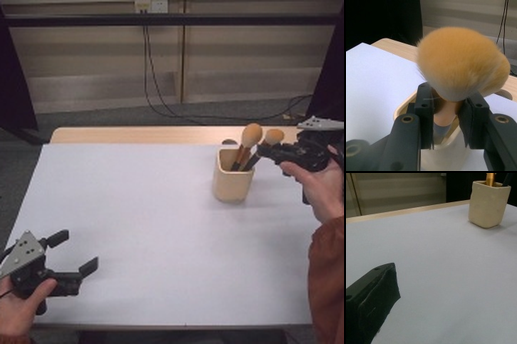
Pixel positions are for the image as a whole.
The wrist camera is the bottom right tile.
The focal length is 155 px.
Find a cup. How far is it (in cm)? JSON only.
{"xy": [488, 204], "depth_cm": 38.8}
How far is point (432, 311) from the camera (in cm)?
19.9
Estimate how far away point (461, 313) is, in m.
0.201
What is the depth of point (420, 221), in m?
0.435
